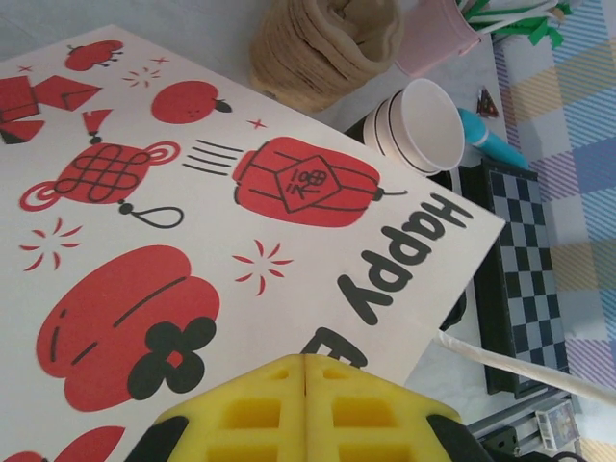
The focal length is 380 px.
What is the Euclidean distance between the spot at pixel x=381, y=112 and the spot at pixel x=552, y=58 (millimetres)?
620 mm.
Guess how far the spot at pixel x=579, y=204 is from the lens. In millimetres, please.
694 mm.
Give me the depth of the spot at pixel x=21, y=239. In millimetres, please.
164 mm.
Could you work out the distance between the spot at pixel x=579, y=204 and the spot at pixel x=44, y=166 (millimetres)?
819 mm.
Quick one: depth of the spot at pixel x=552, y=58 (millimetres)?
739 mm.
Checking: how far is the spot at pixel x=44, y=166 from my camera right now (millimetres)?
186 mm.
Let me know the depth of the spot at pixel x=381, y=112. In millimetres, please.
349 mm.
